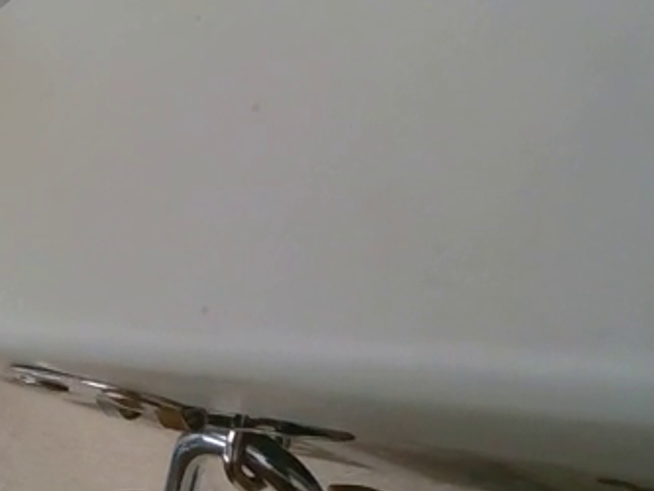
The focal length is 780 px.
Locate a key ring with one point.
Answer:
(122, 399)

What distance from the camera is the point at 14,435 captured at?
0.228 m

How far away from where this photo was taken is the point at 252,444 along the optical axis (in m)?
0.088

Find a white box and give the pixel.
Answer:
(393,112)

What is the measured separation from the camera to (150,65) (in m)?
0.074

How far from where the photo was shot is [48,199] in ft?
0.260

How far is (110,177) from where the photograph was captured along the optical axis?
0.073 m

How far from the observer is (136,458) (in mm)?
181

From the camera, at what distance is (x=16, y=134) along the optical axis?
87 mm

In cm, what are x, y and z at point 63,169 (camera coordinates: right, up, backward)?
(-2.8, 0.8, -7.8)

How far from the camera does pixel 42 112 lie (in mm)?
84
